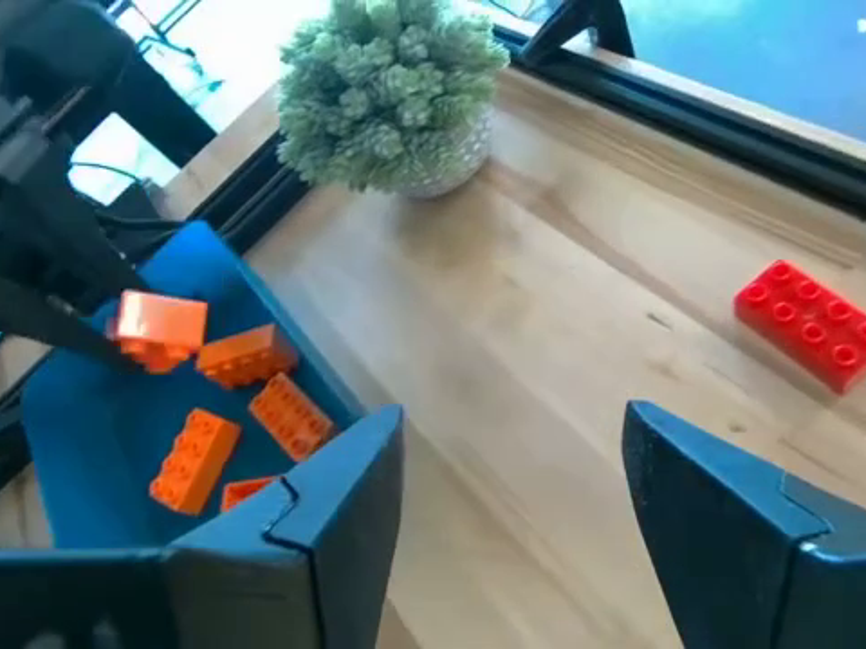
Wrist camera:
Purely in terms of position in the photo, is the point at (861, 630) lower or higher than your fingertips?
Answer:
Lower
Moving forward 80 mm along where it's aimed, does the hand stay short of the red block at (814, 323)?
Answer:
Yes
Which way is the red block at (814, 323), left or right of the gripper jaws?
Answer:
right
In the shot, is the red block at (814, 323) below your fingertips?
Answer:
No
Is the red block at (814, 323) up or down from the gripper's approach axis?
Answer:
Down
